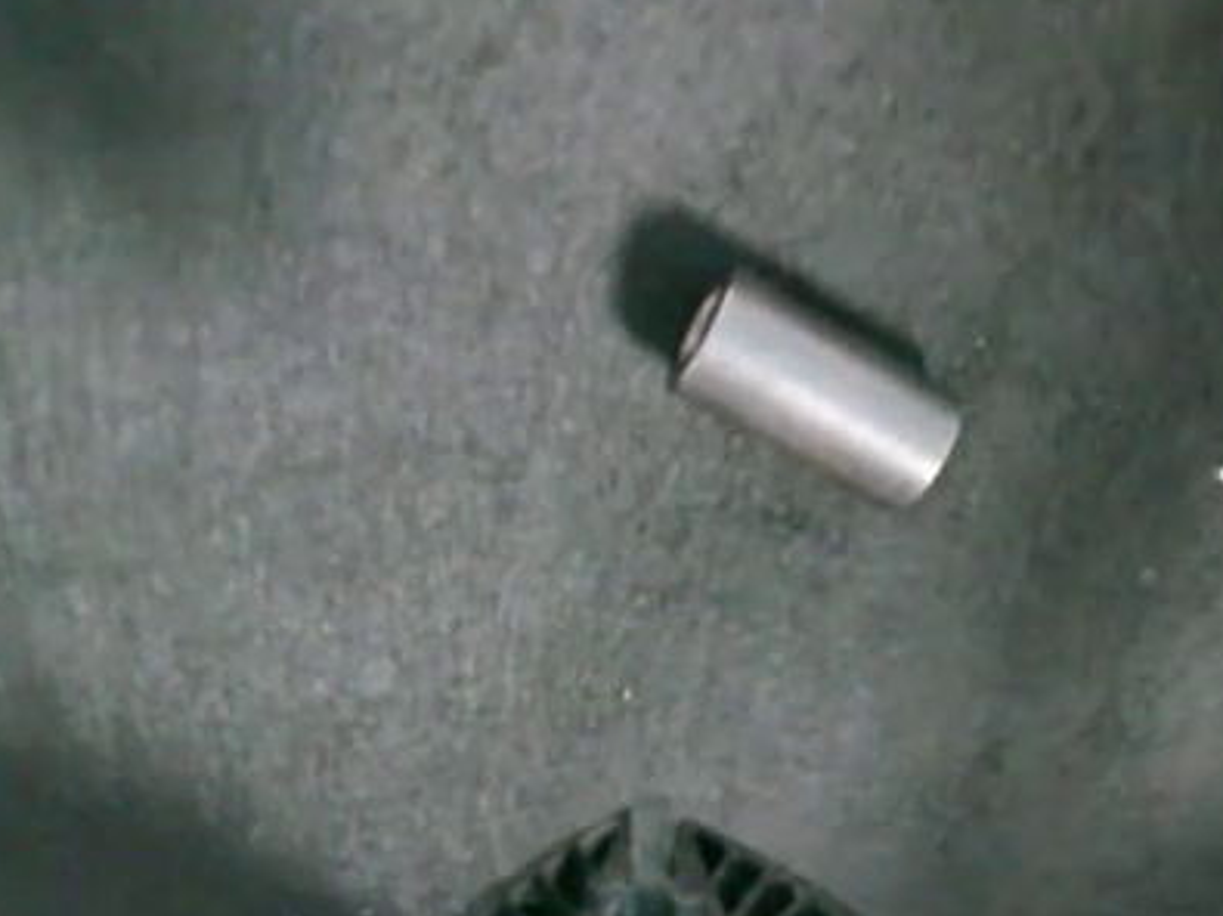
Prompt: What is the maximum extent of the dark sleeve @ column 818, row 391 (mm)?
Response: 36 mm

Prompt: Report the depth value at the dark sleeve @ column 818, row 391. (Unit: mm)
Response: 175 mm

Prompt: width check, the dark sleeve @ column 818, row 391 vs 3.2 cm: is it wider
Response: No

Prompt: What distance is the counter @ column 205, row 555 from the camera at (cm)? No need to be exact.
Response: 19 cm

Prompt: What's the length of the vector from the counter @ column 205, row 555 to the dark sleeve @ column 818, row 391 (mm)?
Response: 86 mm

